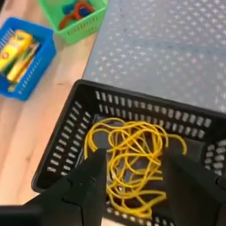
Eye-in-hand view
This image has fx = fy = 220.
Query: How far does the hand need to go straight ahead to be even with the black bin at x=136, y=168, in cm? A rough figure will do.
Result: 11 centimetres
